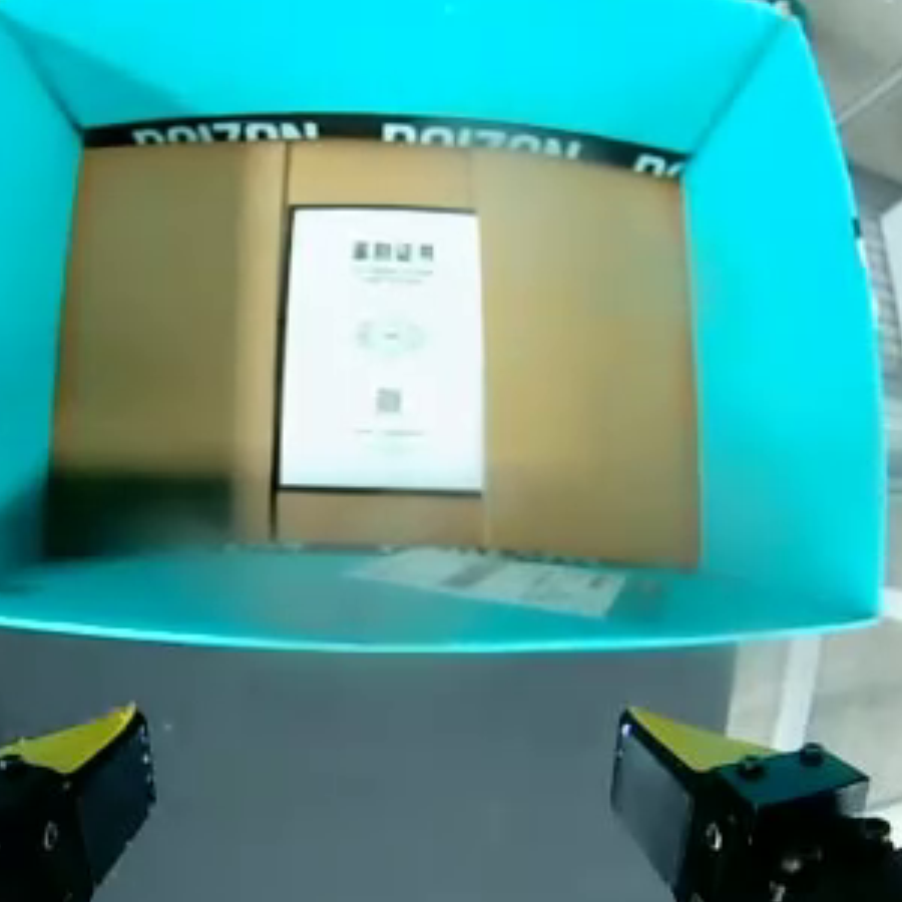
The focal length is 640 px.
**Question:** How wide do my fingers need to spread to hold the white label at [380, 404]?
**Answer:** 4.4 in

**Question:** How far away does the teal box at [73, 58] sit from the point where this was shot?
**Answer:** 9.8 in

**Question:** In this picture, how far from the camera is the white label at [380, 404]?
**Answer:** 13.6 in

